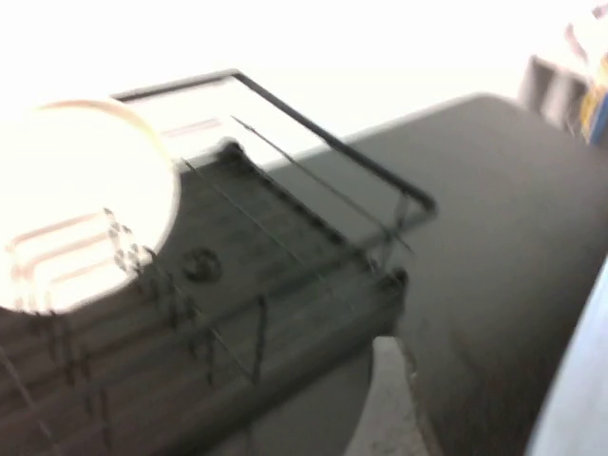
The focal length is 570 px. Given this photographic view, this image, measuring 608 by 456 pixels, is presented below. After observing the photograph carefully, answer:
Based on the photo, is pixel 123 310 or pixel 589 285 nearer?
pixel 123 310

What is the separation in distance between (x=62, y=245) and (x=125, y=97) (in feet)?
0.600

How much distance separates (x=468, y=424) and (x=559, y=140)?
0.658 meters

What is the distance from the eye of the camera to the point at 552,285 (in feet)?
2.190

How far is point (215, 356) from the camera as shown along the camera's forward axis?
511 mm

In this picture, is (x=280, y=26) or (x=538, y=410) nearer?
(x=538, y=410)

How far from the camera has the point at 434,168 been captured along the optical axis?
85.2cm

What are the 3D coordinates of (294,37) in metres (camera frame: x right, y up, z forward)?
(-0.008, 0.246, 0.715)

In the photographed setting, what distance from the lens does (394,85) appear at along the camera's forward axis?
90.2 cm

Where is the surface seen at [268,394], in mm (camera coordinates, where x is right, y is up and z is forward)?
(-27, -136, 491)

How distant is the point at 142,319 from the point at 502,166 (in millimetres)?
605

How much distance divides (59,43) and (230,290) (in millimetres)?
280

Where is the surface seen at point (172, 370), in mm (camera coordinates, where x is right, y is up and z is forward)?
(-109, -116, 492)

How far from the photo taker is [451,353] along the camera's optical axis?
56.2 cm

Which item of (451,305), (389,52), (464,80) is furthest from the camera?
(464,80)

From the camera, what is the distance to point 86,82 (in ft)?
1.861

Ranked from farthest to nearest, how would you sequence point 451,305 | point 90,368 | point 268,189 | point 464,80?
1. point 464,80
2. point 268,189
3. point 451,305
4. point 90,368

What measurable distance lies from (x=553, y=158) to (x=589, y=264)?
276mm

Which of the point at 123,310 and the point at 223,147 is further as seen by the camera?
the point at 223,147

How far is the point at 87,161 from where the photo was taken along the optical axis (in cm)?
47.0

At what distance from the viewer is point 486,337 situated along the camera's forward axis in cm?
58.6

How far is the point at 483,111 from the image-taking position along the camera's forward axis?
1.043m

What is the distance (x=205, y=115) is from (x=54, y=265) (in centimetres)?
28.7
